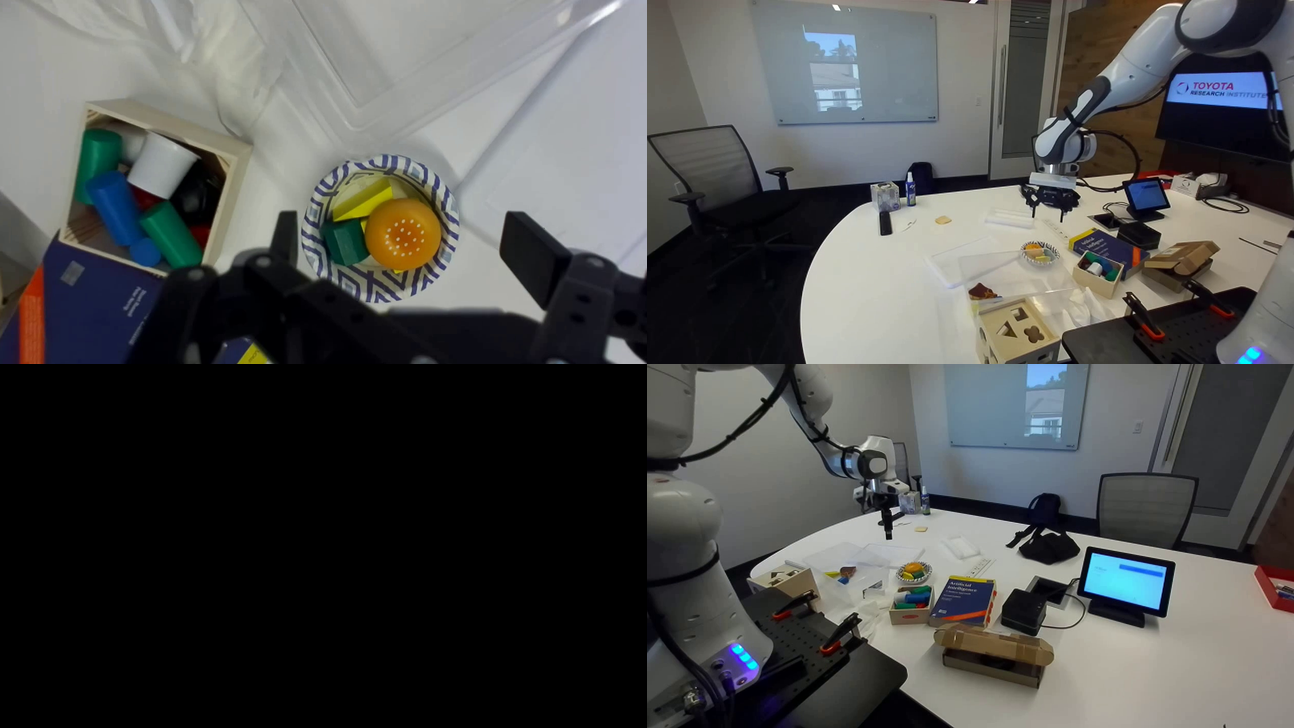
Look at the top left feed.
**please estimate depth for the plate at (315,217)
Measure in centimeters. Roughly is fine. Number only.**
36

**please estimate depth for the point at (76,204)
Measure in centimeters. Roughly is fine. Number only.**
32

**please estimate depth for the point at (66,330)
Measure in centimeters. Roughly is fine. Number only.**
37

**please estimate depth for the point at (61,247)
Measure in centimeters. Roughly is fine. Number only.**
36

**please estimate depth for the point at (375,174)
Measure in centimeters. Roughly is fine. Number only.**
37

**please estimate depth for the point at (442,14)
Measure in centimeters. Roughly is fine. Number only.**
34

